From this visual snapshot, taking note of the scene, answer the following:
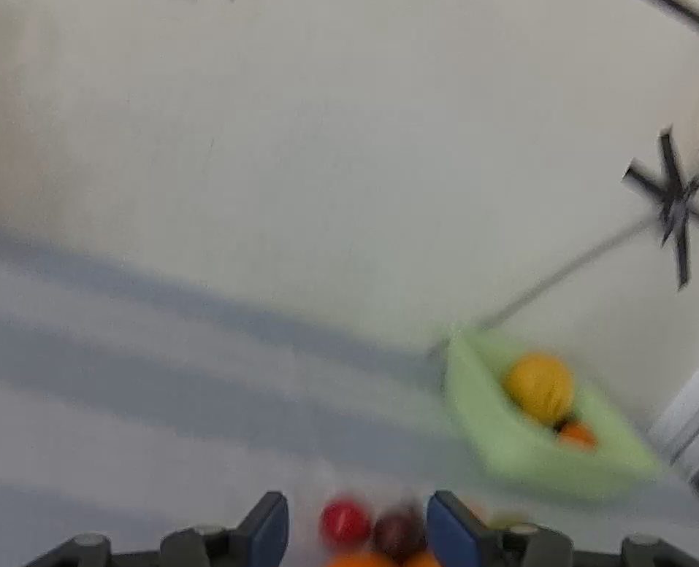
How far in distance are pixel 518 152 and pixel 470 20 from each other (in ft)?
0.398

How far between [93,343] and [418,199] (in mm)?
269

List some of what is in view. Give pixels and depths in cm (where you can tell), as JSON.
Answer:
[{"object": "dark plum", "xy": [401, 532], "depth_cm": 22.6}, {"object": "orange", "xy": [576, 433]}]

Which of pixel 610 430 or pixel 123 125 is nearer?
pixel 123 125

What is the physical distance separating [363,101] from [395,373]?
0.713 feet

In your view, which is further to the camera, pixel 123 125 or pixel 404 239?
pixel 404 239

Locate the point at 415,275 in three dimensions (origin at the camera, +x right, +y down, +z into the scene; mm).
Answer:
(57, -7, 470)

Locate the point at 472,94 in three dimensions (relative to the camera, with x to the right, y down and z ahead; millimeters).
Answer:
(93, -150, 401)

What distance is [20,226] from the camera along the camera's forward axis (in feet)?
1.166

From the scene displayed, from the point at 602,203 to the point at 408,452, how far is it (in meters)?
0.312

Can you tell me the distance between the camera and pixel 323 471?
0.926ft

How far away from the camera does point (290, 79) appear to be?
0.365m

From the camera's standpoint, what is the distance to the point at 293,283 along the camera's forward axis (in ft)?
1.461

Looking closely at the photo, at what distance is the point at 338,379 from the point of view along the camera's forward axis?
1.259ft

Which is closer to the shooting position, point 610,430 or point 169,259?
point 169,259

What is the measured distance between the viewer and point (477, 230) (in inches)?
18.22

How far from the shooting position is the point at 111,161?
0.357 metres

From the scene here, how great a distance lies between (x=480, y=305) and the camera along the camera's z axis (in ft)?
1.651
